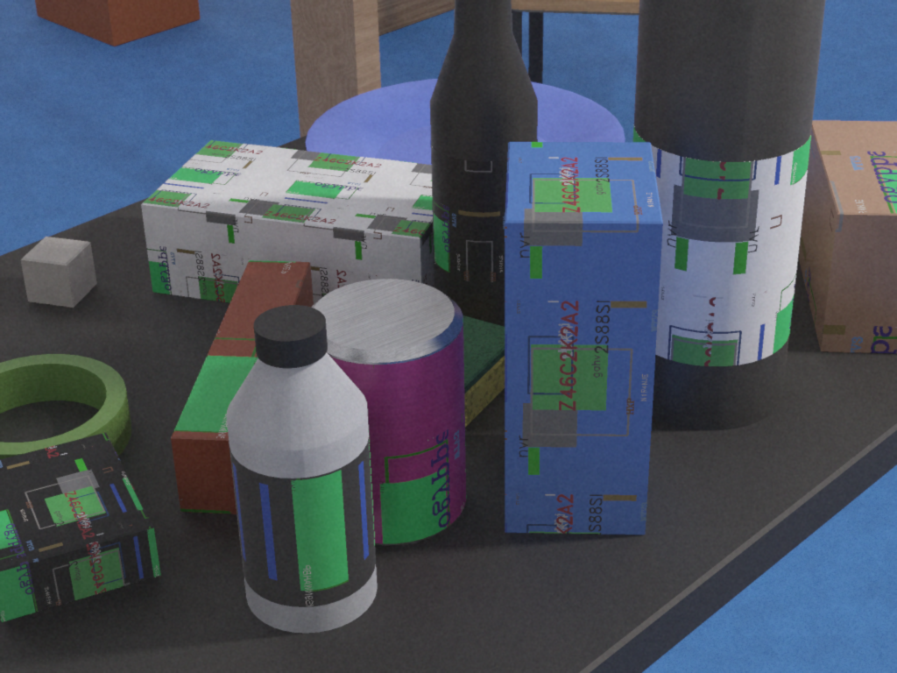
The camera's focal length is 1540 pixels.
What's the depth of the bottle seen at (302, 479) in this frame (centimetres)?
It's about 64.4 cm away.

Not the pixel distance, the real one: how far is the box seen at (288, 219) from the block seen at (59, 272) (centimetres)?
Around 14.7 cm.

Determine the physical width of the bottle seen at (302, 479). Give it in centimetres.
5.9 cm

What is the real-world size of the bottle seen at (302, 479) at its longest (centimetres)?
Around 14.9 cm, longest side.

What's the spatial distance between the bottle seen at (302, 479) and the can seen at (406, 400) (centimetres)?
Somewhere around 7.1 cm.

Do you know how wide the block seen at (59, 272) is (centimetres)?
Maybe 4.5 cm.

